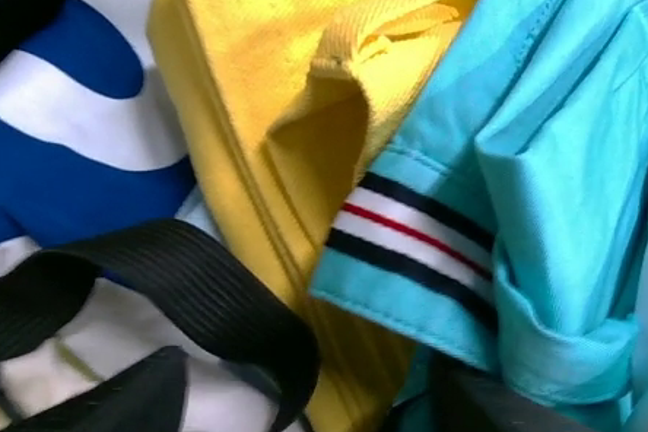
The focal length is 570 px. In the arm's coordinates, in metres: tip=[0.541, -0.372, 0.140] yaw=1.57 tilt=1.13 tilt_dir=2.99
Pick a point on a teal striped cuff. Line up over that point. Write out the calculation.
Teal striped cuff: at (438, 250)
Going straight down, the gripper lands at: (303, 358)
Gap right in the image ≈ 0.016 m
Gap up in the image ≈ 0.018 m
Image right, in the arm's axes = (cos(yaw), sin(yaw)) = (cos(1.57), sin(1.57)) = (0.001, 1.000)
Image up, in the arm's axes = (-sin(yaw), cos(yaw)) = (-1.000, 0.001)
Move = gap right · image right + gap up · image up = 0.016 · (0.001, 1.000) + 0.018 · (-1.000, 0.001) = (-0.018, 0.016) m
Goal = tip + move = (0.541, -0.372) + (-0.018, 0.016) = (0.523, -0.356) m
Distance to move = √((-0.018)² + 0.016²) = 0.024 m
Lined up before the move (within 0.02 m)? 0.024 ≥ 0.02, so no
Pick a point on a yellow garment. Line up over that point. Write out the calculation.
Yellow garment: at (279, 27)
Going straight down, the gripper lands at: (303, 358)
Gap right in the image ≈ -0.013 m
Gap up in the image ≈ 0.081 m
Image right, in the arm's axes = (cos(yaw), sin(yaw)) = (cos(1.57), sin(1.57)) = (0.001, 1.000)
Image up, in the arm's axes = (-sin(yaw), cos(yaw)) = (-1.000, 0.001)
Move = gap right · image right + gap up · image up = -0.013 · (0.001, 1.000) + 0.081 · (-1.000, 0.001) = (-0.081, -0.013) m
Goal = tip + move = (0.541, -0.372) + (-0.081, -0.013) = (0.460, -0.385) m
Distance to move = √((-0.081)² + (-0.013)²) = 0.082 m
Lined up before the move (within 0.02 m)? 0.082 ≥ 0.02, so no
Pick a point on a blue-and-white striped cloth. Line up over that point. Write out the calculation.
Blue-and-white striped cloth: at (76, 97)
Going straight down, the gripper lands at: (303, 358)
Gap right in the image ≈ -0.064 m
Gap up in the image ≈ 0.079 m
Image right, in the arm's axes = (cos(yaw), sin(yaw)) = (cos(1.57), sin(1.57)) = (0.001, 1.000)
Image up, in the arm's axes = (-sin(yaw), cos(yaw)) = (-1.000, 0.001)
Move = gap right · image right + gap up · image up = -0.064 · (0.001, 1.000) + 0.079 · (-1.000, 0.001) = (-0.079, -0.064) m
Goal = tip + move = (0.541, -0.372) + (-0.079, -0.064) = (0.462, -0.436) m
Distance to move = √((-0.079)² + (-0.064)²) = 0.102 m
Lined up before the move (within 0.02 m)? 0.102 ≥ 0.02, so no
